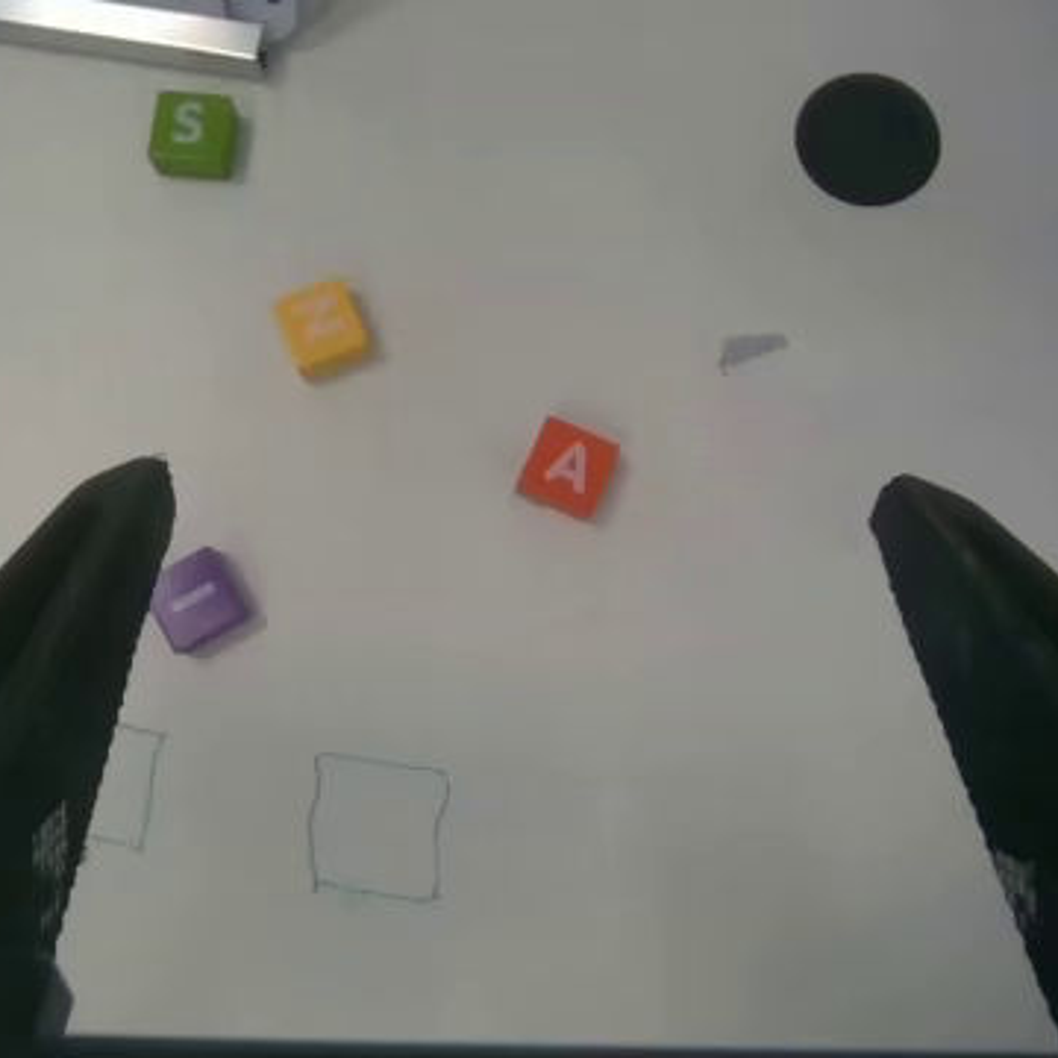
Query: The yellow block at pixel (321, 324) width?
Options: 3.0 cm | 6.4 cm
Result: 3.0 cm
Query: Does the green square fit in 6.3 cm of space side to side?
Options: Yes | No
Result: Yes
Query: Let me know the depth of the green square.
Options: 37.9 cm | 77.0 cm | 156.4 cm | 317.7 cm
Result: 37.9 cm
Query: Give me the depth of the purple block at pixel (198, 603).
Options: 35.2 cm | 16.1 cm | 23.8 cm
Result: 35.2 cm
